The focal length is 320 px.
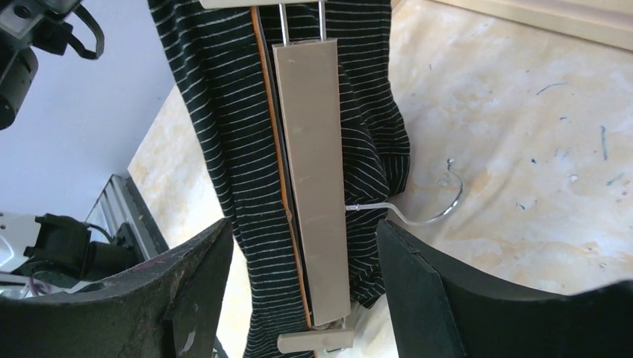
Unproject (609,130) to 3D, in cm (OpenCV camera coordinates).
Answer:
(18.7, -3.3, 20.4)

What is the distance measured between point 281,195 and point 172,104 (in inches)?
23.90

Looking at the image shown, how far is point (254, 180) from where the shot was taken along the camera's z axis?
0.567 ft

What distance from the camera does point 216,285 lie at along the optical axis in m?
0.121

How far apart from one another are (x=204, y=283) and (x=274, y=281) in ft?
0.335

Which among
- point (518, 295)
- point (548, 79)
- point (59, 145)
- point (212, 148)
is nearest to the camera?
point (518, 295)

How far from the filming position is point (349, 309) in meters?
0.225

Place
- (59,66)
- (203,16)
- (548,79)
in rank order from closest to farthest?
(203,16) → (548,79) → (59,66)

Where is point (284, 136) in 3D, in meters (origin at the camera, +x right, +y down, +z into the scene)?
(-0.016, -0.022, 0.159)

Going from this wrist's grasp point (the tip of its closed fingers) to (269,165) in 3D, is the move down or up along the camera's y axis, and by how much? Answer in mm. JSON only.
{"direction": "up", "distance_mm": 29}

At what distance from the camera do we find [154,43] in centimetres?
70.2

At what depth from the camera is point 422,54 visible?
0.317 m

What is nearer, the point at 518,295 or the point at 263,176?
the point at 518,295

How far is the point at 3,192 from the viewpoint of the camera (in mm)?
647

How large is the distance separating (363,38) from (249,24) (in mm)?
63

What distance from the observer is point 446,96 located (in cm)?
28.5

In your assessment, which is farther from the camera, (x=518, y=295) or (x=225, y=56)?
(x=225, y=56)

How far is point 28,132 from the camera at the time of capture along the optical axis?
634mm

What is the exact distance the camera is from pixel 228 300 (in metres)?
0.369

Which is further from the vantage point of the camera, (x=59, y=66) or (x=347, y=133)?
(x=59, y=66)

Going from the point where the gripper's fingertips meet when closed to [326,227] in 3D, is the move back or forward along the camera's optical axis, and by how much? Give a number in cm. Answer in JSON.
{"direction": "forward", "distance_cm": 4.0}

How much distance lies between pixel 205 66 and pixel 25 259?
444 mm

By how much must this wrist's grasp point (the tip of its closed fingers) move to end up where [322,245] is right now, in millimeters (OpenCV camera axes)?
(7, 18, 45)

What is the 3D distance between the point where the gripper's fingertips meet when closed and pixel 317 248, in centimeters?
5.0

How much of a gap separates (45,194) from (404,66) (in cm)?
78.4

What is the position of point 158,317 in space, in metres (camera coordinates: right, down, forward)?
(-0.037, 0.032, 0.074)

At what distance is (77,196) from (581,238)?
89.0cm
